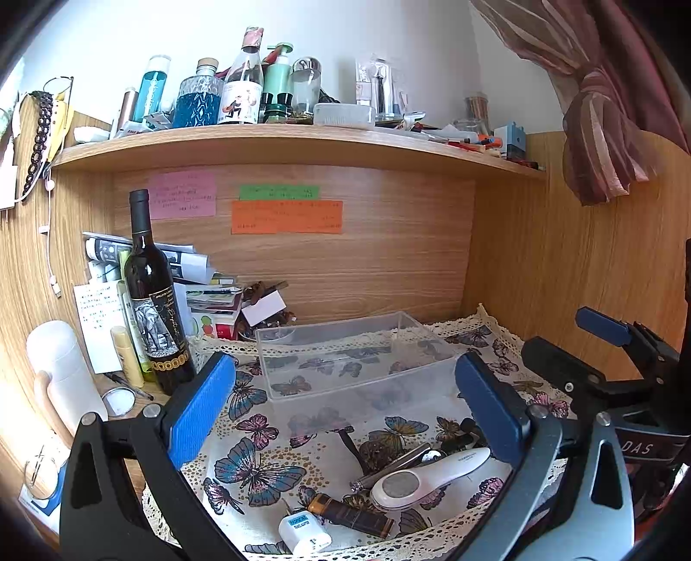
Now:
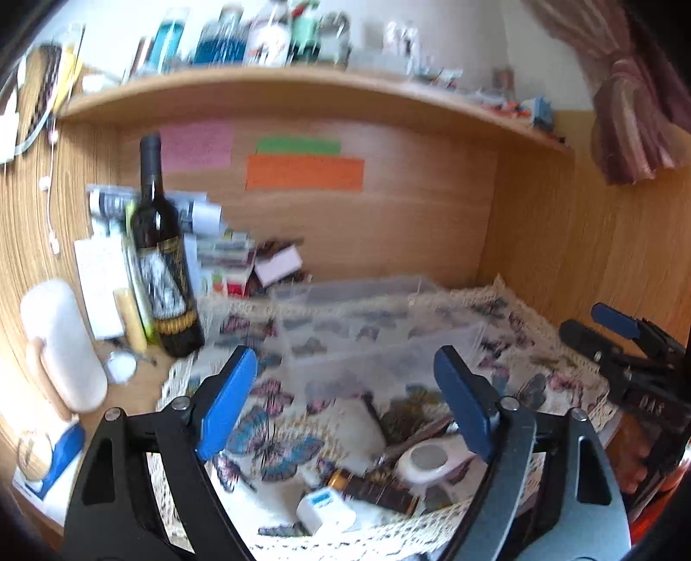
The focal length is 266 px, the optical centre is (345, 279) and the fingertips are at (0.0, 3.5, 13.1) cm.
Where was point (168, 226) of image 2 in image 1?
[158, 274]
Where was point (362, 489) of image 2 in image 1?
[339, 513]
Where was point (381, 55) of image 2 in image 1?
[345, 106]
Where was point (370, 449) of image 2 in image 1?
[348, 478]
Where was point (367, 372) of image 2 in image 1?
[348, 406]
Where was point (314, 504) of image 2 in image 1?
[293, 524]
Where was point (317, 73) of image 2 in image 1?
[288, 128]
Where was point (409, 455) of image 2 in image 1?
[384, 483]
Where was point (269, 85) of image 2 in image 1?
[244, 140]
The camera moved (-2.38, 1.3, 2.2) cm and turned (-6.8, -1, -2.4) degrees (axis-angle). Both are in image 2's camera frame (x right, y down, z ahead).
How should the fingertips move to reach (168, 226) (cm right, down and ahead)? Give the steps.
Same point in image 1: (158, 274)
Lens distortion: too large to triangulate
Depth ≈ 25.1 cm
Right of the camera ≈ -20.3 cm
Down from the camera ≈ -6.1 cm
From the fingertips = (right, down, depth) - fingertips = (-20.3, -6.1, 25.1) - (0.0, 3.5, 13.1) = (-20.3, -9.6, 12.0) cm
Between the fingers? no
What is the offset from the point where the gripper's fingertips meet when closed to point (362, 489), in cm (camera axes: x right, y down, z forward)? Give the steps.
Same point in image 1: (339, 513)
Lens distortion: too large to triangulate
Depth ≈ 16.9 cm
Right of the camera ≈ 1.4 cm
Down from the camera ≈ 17.4 cm
From the fingertips = (right, down, depth) - fingertips = (1.4, 17.4, 16.9) - (0.0, 3.5, 13.1) = (1.4, 13.9, 3.8) cm
Between the fingers? no
